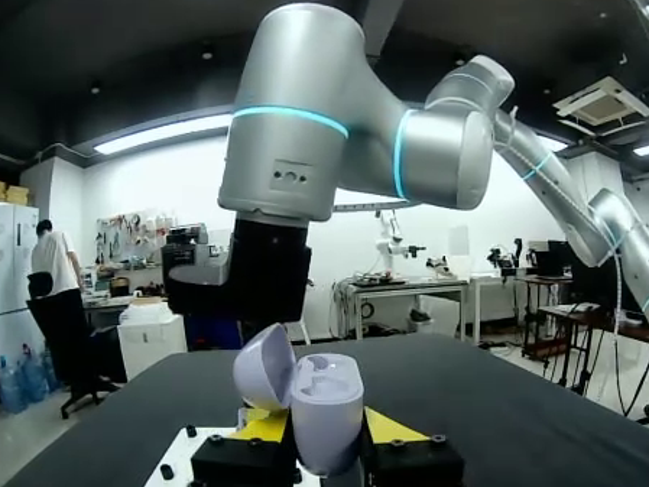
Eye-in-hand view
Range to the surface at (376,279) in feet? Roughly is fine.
8
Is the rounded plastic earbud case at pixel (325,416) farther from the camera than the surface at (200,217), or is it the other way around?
surface at (200,217)
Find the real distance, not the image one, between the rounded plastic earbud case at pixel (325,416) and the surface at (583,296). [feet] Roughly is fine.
4
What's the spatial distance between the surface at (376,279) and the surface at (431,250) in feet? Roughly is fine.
3
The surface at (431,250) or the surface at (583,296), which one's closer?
surface at (583,296)
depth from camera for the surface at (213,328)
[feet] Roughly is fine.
8
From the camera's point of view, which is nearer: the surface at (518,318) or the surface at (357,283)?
surface at (357,283)
